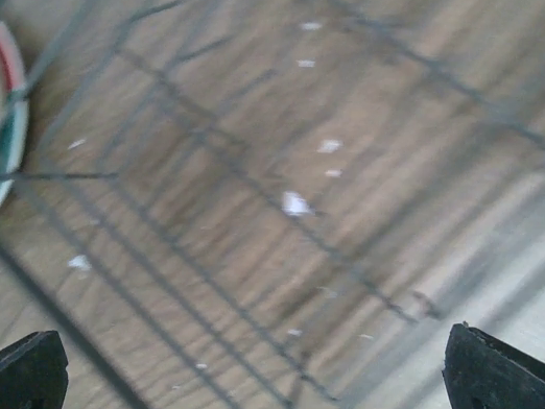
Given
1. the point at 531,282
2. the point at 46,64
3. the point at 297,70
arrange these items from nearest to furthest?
the point at 531,282 < the point at 297,70 < the point at 46,64

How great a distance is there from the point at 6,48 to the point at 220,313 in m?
0.234

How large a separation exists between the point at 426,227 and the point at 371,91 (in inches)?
3.36

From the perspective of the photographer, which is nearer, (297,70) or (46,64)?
(297,70)

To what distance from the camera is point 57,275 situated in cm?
29.5

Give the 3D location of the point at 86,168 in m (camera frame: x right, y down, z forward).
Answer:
(-0.135, -0.026, 0.289)

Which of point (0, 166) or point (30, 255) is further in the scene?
point (30, 255)

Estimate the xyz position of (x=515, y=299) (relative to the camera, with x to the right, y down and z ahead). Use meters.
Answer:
(0.131, 0.052, 0.225)

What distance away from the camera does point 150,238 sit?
0.277 metres

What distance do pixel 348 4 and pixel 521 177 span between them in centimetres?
13.9

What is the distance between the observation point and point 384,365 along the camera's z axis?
0.241 metres

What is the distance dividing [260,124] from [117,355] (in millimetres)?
189

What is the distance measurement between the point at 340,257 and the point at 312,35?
136mm

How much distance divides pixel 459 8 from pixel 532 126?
77 mm

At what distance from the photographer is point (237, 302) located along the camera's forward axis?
262 millimetres

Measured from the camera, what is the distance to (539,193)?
0.222 m

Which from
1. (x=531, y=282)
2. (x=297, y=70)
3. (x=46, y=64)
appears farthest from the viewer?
(x=46, y=64)

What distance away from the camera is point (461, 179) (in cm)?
23.1

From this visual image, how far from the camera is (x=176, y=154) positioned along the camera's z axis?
27.2 cm

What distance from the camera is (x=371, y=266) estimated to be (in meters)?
0.243

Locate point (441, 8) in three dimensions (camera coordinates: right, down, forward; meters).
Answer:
(0.095, -0.111, 0.234)

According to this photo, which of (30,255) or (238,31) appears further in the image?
(30,255)

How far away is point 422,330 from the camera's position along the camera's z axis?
9.29 inches
